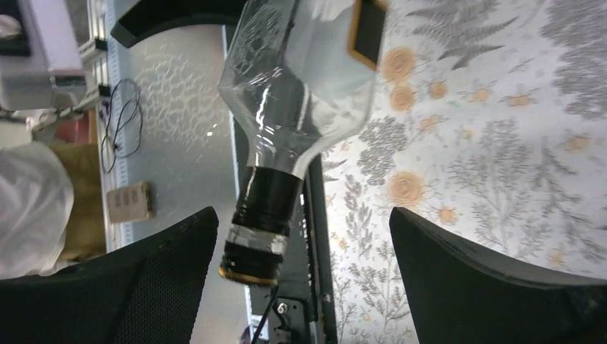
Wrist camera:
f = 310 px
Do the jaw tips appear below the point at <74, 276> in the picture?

No

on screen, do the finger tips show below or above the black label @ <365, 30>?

Below

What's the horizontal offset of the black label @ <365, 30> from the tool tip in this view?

Right by 2.9 cm

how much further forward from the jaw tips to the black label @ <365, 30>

6.8 cm

